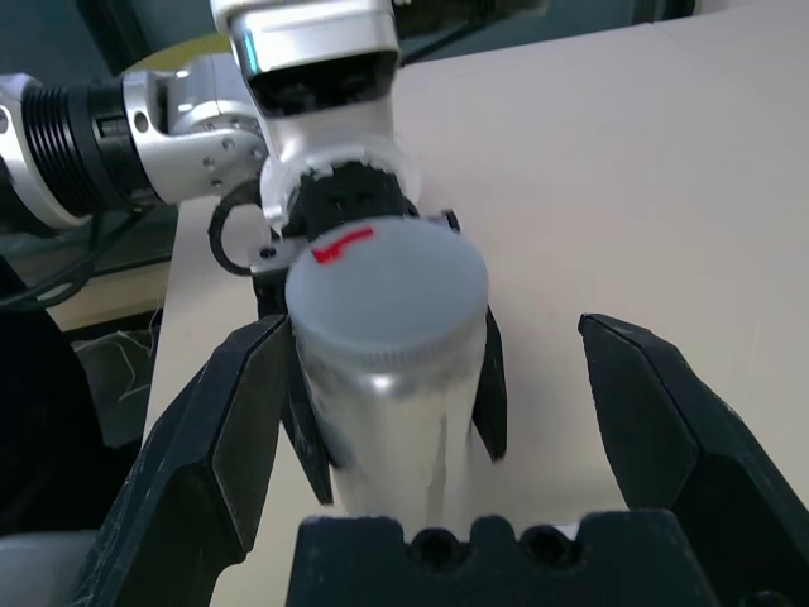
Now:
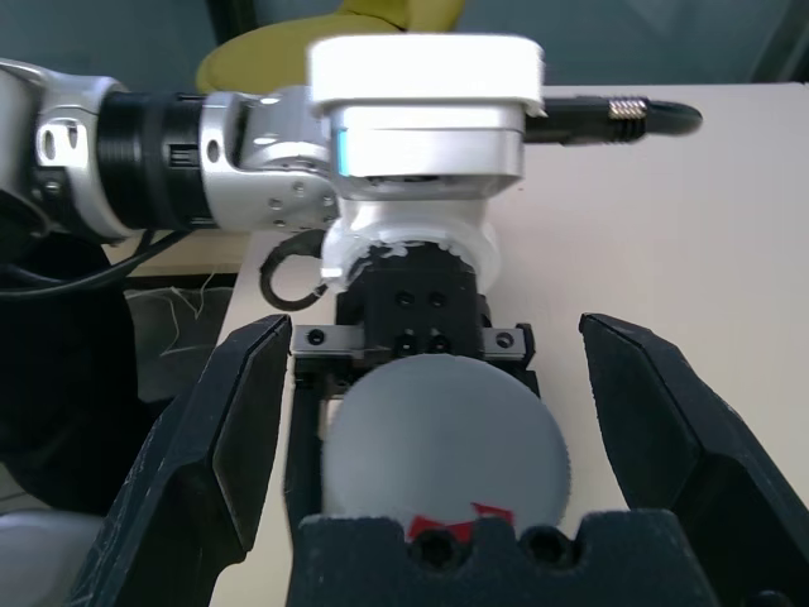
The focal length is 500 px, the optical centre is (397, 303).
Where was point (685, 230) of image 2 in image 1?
[581, 155]
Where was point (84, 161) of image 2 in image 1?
[16, 145]
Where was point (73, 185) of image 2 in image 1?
[11, 171]
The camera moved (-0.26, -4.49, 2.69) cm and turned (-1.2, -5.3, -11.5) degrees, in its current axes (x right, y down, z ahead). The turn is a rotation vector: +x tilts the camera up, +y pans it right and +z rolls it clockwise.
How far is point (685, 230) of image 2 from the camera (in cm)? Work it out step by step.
In image 1: (581, 155)
Lens distortion: small
With the camera's turn undone = (581, 155) rotated by (1.2, 5.3, 11.5) degrees = (665, 184)
Disparity in y = 184 - 230 = -46 px
Pixels from centre = 184 - 303 = -119 px
Depth = (focal length × move down - pixels from centre × move ahead) / disparity = (500 × (-4.49) - (-119) × 2.69) / (-46) = (-2245 - (-320.11)) / (-46) = -1924.89 / (-46) = 41.8 cm
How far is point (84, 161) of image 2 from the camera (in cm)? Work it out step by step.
In image 1: (16, 145)
Lens distortion: small
With the camera's turn undone = (16, 145) rotated by (1.2, 5.3, 11.5) degrees = (119, 78)
Disparity in y = 78 - 161 = -83 px
Pixels from centre = 78 - 303 = -225 px
Depth = (focal length × move down - pixels from centre × move ahead) / disparity = (500 × (-4.49) - (-225) × 2.69) / (-83) = (-2245 - (-605.25)) / (-83) = -1639.75 / (-83) = 19.8 cm
